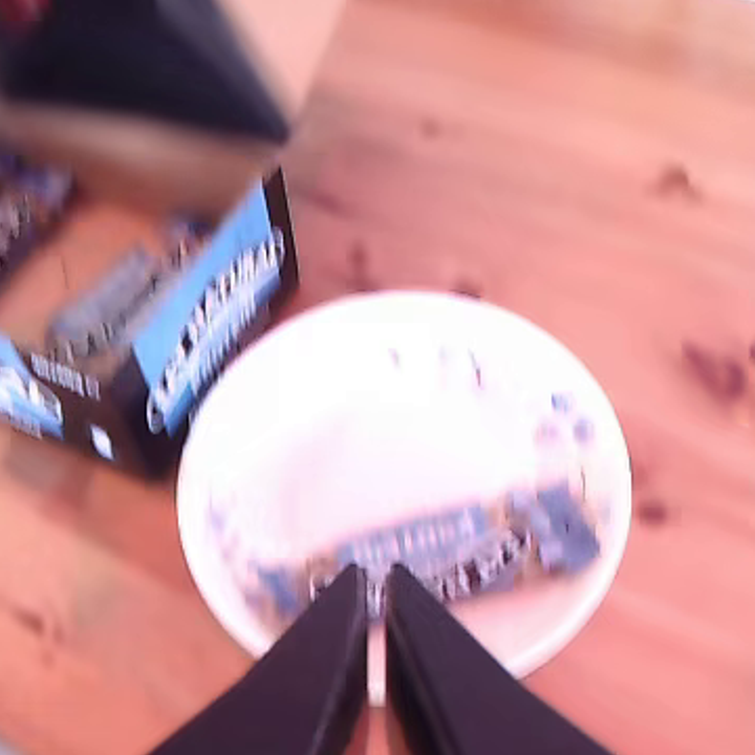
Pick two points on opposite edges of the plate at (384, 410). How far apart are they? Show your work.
True size ≈ 19.4 cm
Edge pixels: (181, 461), (631, 497)
Size in pixels = √((631 - 181)² + (497 - 461)²) = 451 px
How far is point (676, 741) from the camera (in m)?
0.372
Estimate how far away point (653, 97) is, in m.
0.587
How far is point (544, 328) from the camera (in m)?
0.491
